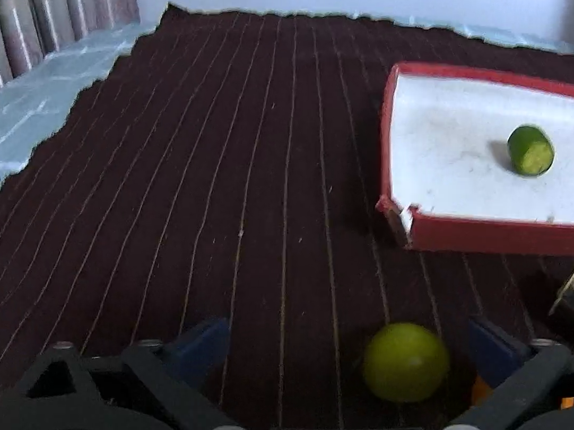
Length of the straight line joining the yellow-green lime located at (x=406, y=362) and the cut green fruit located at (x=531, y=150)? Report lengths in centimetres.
Approximately 18.9 centimetres.
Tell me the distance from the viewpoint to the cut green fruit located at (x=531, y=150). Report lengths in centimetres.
Approximately 25.9 centimetres.
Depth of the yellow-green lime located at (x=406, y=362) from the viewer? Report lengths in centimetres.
Approximately 14.5 centimetres.
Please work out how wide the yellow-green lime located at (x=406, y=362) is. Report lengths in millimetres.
Approximately 35 millimetres.
